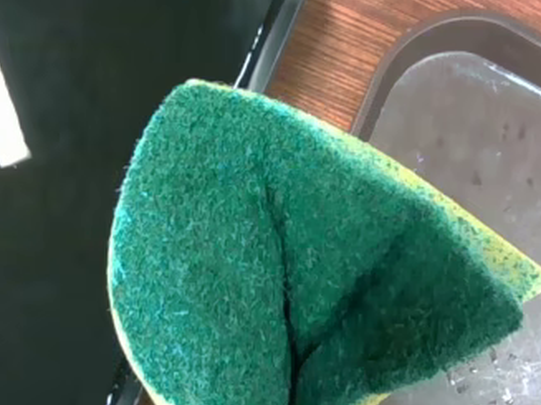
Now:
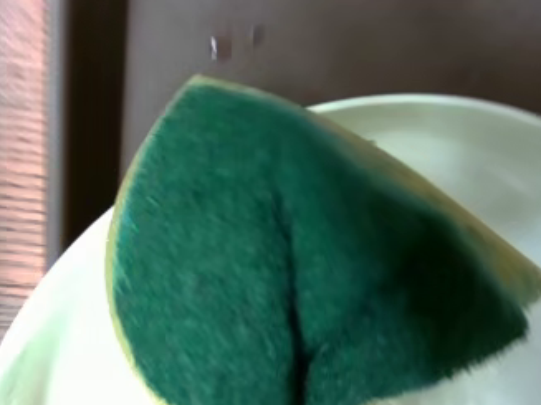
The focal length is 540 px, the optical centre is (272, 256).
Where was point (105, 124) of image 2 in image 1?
hidden
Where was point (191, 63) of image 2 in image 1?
hidden
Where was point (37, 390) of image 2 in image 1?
hidden
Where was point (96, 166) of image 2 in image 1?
hidden
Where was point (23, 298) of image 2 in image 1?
hidden
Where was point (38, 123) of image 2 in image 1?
hidden
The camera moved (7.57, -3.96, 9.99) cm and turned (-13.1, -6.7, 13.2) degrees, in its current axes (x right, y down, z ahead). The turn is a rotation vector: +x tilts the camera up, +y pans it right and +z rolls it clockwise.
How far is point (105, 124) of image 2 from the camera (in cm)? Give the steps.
Match in image 1: hidden, so can't triangulate
Estimated depth ≈ 12.5 cm
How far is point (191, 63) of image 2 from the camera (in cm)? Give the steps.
Match in image 1: hidden, so can't triangulate
Estimated depth ≈ 12.2 cm
